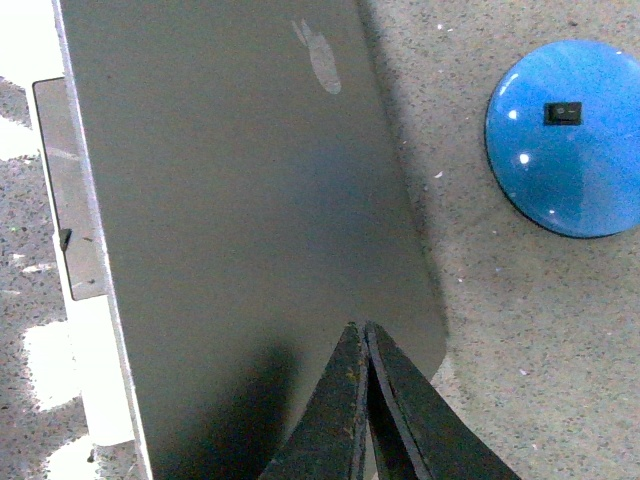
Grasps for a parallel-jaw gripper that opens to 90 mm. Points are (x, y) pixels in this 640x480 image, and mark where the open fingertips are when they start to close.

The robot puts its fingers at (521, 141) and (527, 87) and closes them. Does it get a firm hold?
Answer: No

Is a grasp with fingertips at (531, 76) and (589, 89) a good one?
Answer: No

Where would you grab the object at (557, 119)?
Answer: [[554, 146], [556, 91]]

